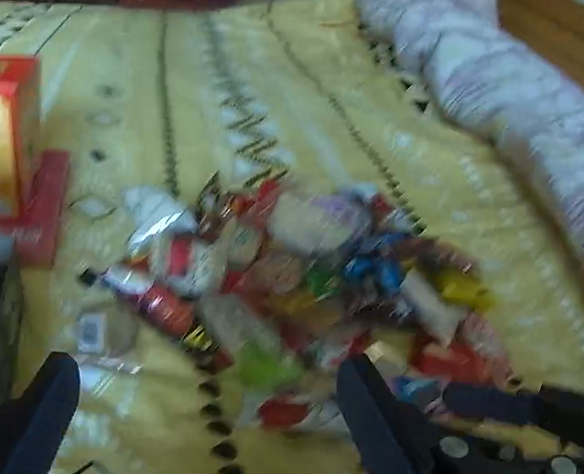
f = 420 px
What's the length of the vector from the spot at (296, 399) to the spot at (235, 445)? (in inches)
2.2
How much farther into the scene does the spot at (186, 76) lie than the spot at (224, 260)? (in inches)
14.2
What distance separates the spot at (224, 260) from the spot at (353, 212)? (in inches)
5.3
Camera-to-spot at (235, 445) range? (in inches)
10.4
Which one is more distant from the lens: the spot at (353, 212) or the spot at (239, 303)?
spot at (353, 212)
